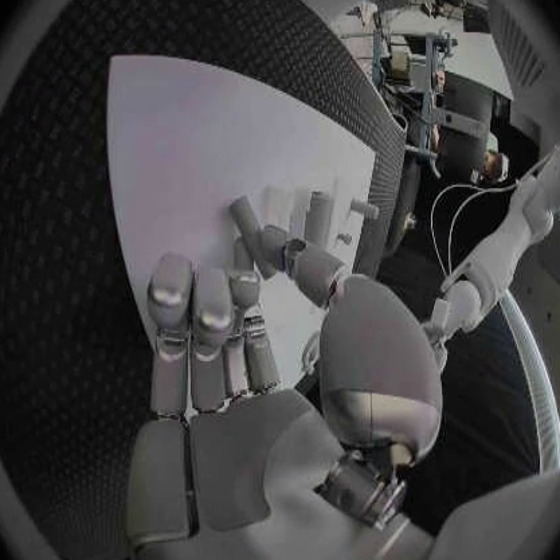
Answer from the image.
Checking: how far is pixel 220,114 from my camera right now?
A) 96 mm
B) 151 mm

A

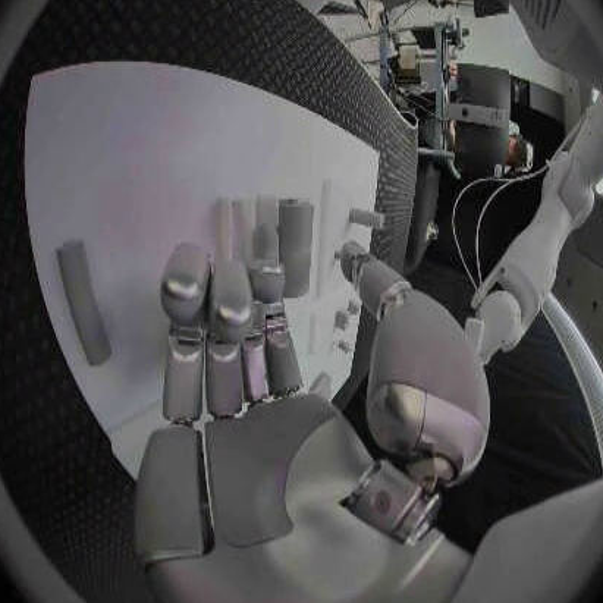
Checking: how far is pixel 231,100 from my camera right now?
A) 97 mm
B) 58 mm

A

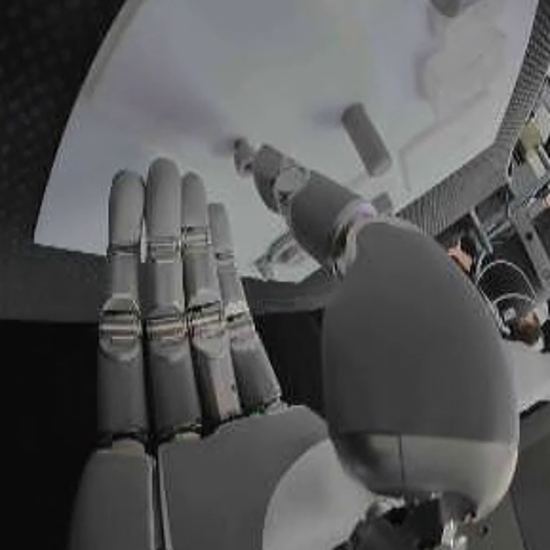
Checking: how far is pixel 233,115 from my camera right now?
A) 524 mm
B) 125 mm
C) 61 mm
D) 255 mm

B

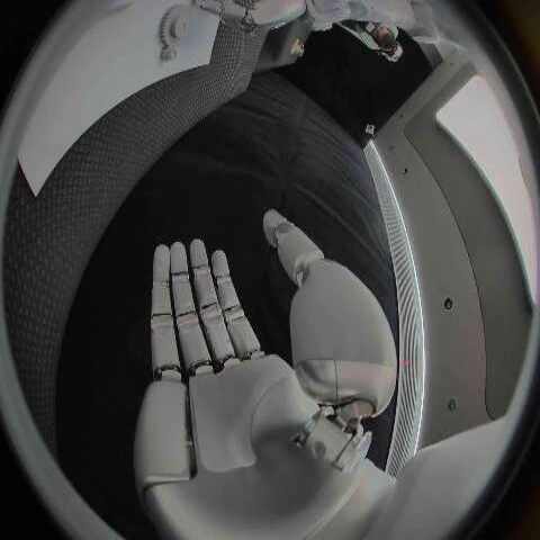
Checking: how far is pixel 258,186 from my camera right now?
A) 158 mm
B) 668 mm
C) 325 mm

B

